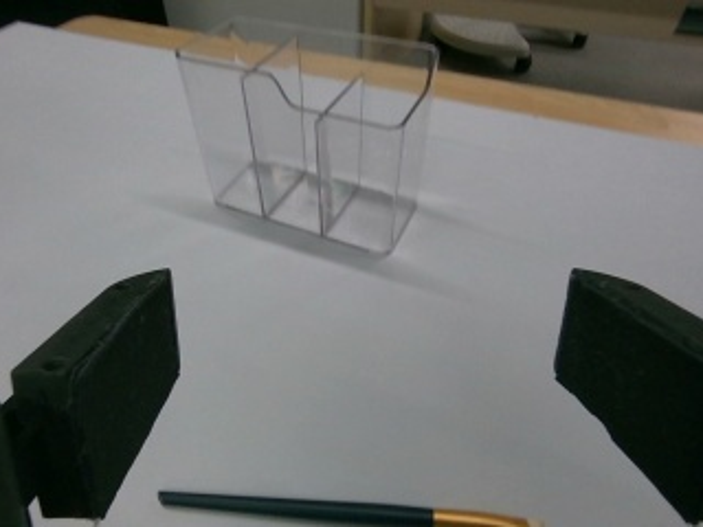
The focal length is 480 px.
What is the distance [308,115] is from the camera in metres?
0.231

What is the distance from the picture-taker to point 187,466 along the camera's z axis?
19.4 centimetres

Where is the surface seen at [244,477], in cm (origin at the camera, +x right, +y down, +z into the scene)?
(-4.4, 8.7, 19.2)

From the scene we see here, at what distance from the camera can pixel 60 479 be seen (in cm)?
6.3

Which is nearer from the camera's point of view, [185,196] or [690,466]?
[690,466]

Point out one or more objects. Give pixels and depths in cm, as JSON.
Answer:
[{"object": "brush", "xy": [321, 506], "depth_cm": 18.3}]

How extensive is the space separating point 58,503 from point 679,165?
40.3 cm

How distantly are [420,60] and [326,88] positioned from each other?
0.187 ft

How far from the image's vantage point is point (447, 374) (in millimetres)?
226

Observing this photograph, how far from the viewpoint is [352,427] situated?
0.680ft

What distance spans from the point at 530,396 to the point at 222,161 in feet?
0.683

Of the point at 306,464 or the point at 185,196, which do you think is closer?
the point at 306,464

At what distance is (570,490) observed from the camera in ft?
0.625

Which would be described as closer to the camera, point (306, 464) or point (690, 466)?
point (690, 466)

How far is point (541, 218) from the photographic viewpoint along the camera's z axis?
0.998 feet

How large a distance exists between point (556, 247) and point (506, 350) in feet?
0.280

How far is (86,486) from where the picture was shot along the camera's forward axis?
0.063 meters

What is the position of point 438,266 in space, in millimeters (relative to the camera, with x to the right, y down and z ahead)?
(49, 2, 274)
